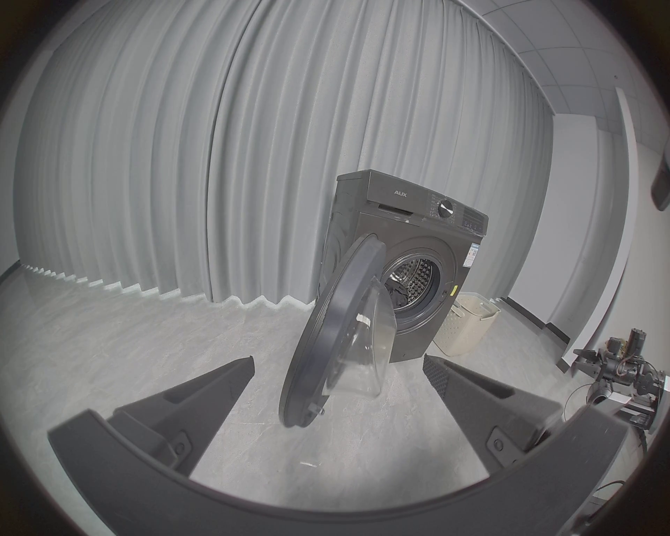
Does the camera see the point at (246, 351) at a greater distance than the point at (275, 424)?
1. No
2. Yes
2
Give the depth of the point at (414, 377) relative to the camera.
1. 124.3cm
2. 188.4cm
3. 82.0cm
3
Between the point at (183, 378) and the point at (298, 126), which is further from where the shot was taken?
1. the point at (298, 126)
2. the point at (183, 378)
1
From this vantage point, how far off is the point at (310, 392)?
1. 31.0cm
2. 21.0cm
2
